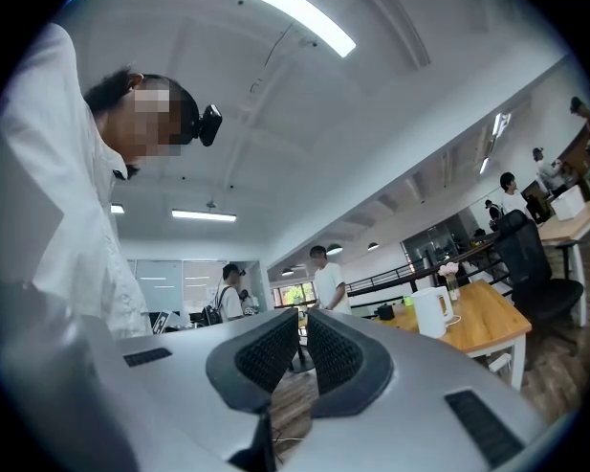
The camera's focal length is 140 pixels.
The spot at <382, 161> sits 172.5 centimetres from the camera.
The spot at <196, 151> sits 216.5 centimetres from the camera.
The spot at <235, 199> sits 351.6 centimetres from the camera.
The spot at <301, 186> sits 316.3 centimetres from the camera.
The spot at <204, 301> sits 282.4 centimetres from the camera.
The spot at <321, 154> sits 266.4 centimetres from the camera.
